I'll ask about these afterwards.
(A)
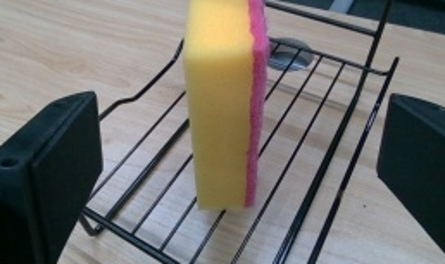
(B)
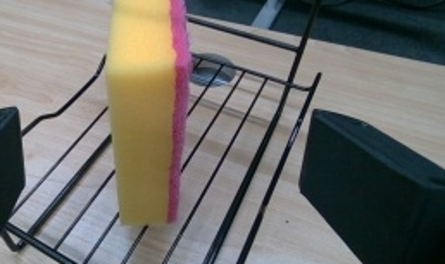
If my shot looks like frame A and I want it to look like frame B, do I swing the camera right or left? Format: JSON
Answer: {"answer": "right"}
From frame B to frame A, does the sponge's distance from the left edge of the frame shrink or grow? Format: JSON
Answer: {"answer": "grow"}
